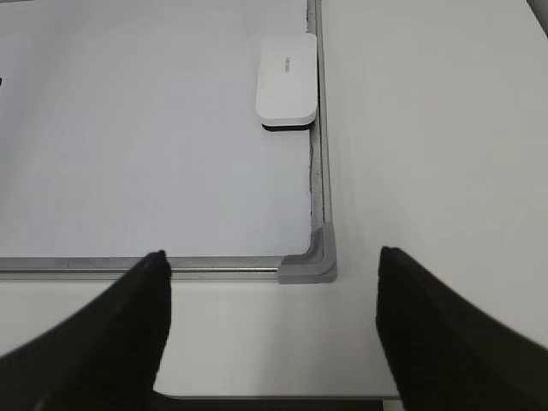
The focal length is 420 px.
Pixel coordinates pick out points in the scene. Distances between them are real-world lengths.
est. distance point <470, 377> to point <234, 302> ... 28cm
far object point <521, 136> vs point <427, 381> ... point <521, 136>
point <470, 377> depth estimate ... 7cm
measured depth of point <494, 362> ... 7cm
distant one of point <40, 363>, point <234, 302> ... point <234, 302>
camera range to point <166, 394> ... 30cm
